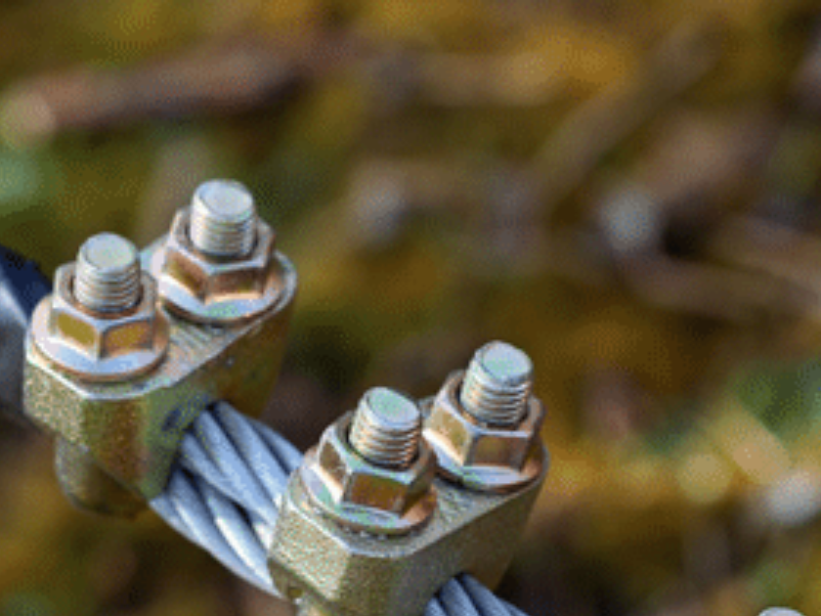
will need to grip the zinc-plated metal hardware seen at column 145, row 362, how wide is it
Measure in cm. Number only.
4.9
What's the straight distance from the wire rope clip seen at column 406, row 508 over to the zinc-plated metal hardware seen at column 145, row 362? Measure in cm. Number only.
4.6
How far is the wire rope clip seen at column 406, row 508 from me, looking through this camera? Measure in cm. Number only.
33.5
